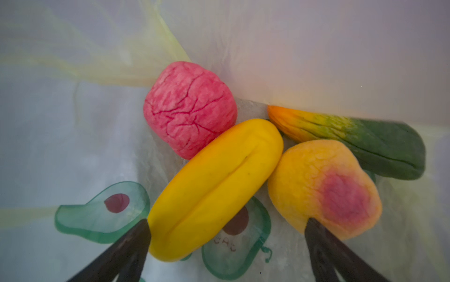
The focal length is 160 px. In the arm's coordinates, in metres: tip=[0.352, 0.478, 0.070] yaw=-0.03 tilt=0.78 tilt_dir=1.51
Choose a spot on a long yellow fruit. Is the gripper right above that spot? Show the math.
Long yellow fruit: pixel (214, 185)
Spot straight below the gripper: (224, 225)
Gap right in the picture: about -0.007 m
Gap up in the picture: about 0.023 m
Picture right, in the arm's axes = (cos(yaw), sin(yaw)) = (cos(-0.03), sin(-0.03)) = (1.000, -0.030)
Picture up, in the arm's axes = (-sin(yaw), cos(yaw)) = (0.030, 1.000)
Move = gap right * picture right + gap up * picture up = -0.007 * (1.000, -0.030) + 0.023 * (0.030, 1.000) = (-0.006, 0.023) m
New position = tip + move = (0.352, 0.478) + (-0.006, 0.023) = (0.346, 0.501) m
Distance to move = sqrt((-0.006)^2 + 0.023^2) = 0.024 m
Lined up (within 0.02 m)? 0.024 >= 0.02, so no
